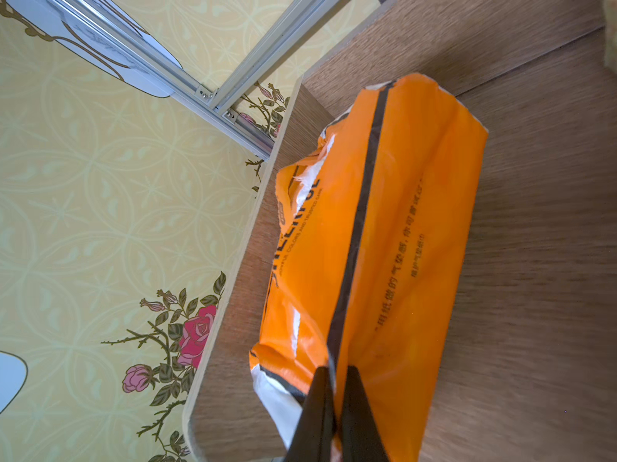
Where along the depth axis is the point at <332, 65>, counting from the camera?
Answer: Approximately 199 mm.
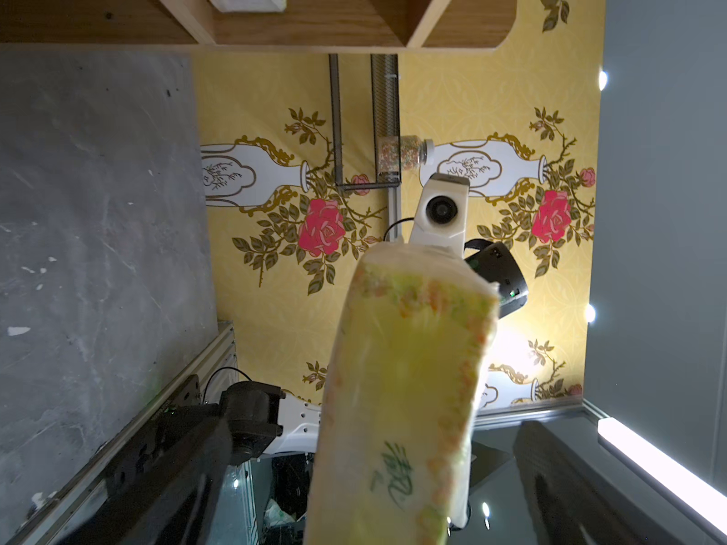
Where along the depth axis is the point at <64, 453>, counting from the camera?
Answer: Approximately 279 mm.
